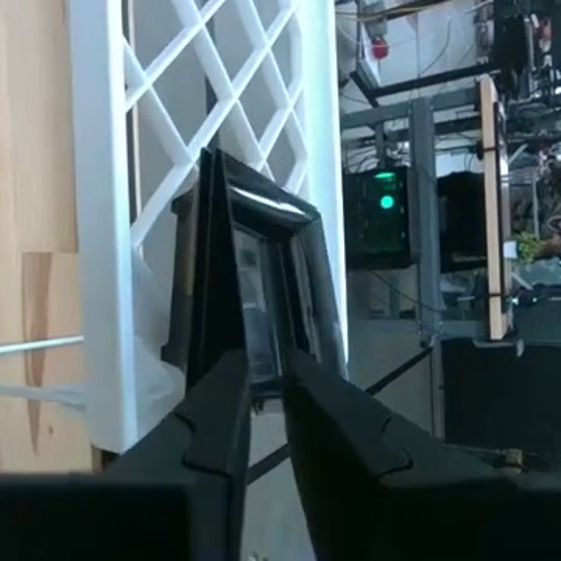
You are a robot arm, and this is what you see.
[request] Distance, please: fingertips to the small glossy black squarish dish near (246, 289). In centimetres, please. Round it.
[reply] The gap is 3 cm.
